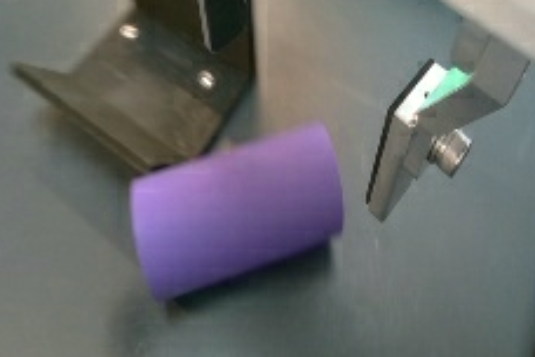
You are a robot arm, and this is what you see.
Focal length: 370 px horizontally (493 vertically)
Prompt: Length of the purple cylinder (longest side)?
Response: 99mm.

